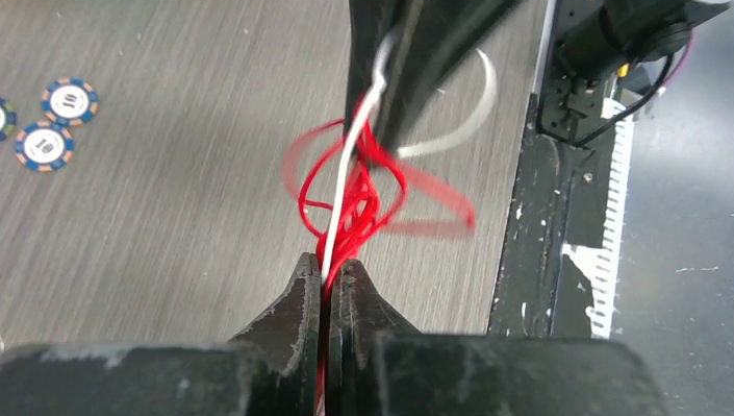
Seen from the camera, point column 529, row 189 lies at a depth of 45.9cm.
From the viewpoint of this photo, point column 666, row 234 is 49.6cm away.
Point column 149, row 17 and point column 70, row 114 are 10.9cm apart.
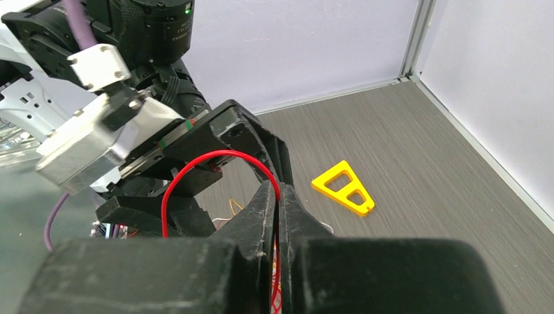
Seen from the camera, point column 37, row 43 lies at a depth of 24.9cm.
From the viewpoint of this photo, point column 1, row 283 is 57.0cm away.
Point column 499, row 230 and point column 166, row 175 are 61.2cm apart.
